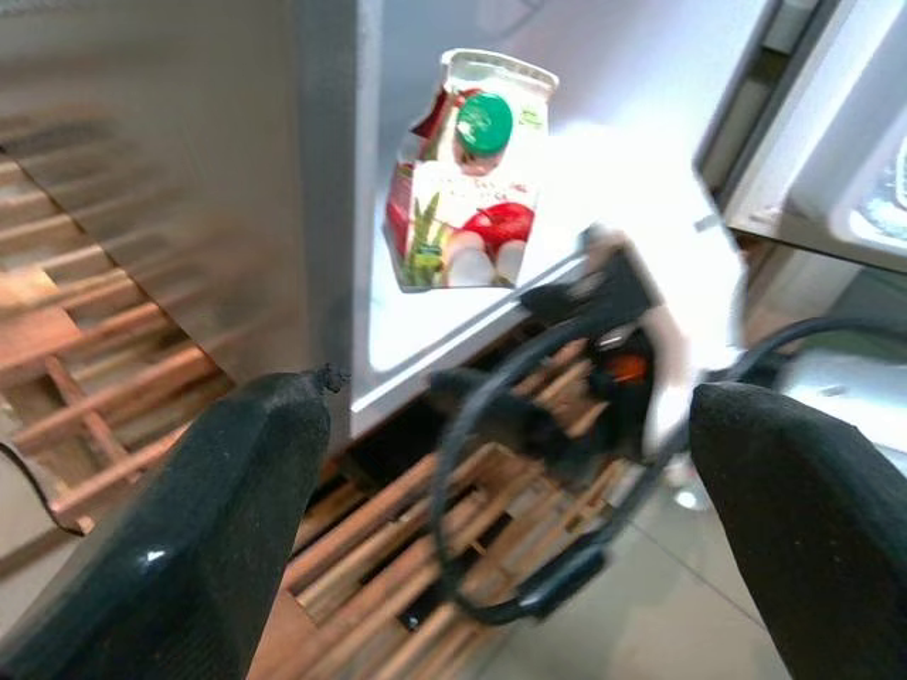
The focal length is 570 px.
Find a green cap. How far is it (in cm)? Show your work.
Pixel: (483, 119)
Opposite edges: (484, 92), (484, 155)
Size in pixels = 155 − 92 = 63 px
True size ≈ 2.9 cm
Depth = focal length × true size / size in pixels = 570 × 2.9 / 63 = 26.2 cm
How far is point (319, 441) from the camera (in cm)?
9.5
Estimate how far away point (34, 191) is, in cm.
38.8
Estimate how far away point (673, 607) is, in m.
0.881
